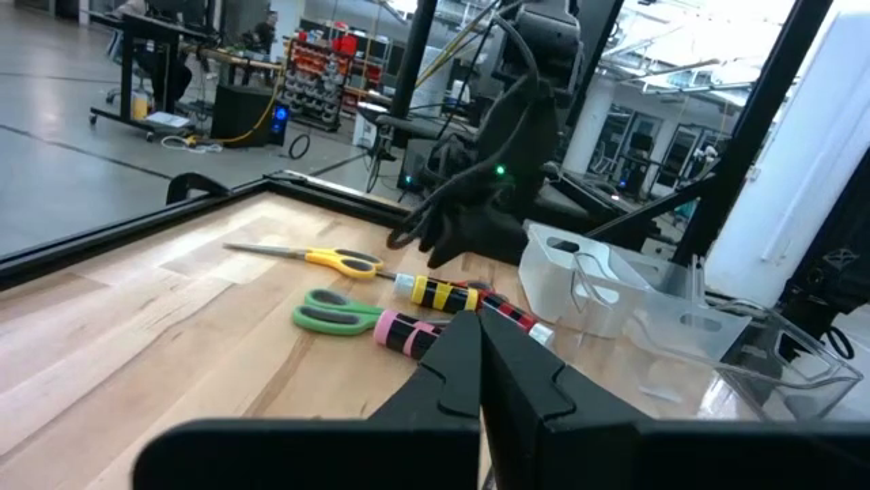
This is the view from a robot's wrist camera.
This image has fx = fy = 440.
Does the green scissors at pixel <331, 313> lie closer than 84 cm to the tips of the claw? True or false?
true
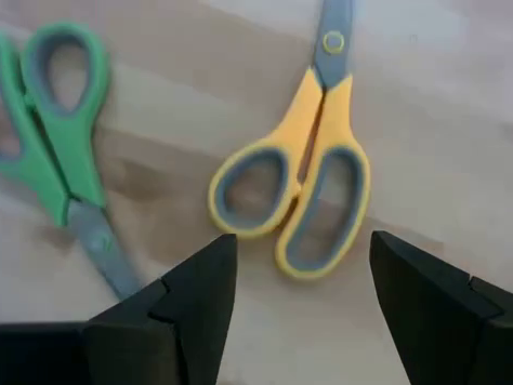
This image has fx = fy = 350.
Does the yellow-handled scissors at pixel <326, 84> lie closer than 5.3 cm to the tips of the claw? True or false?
false
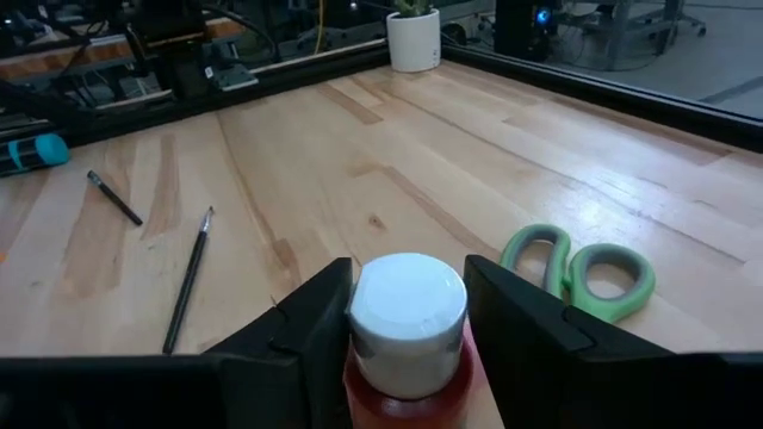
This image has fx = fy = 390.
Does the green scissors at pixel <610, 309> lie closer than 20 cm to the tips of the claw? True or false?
true
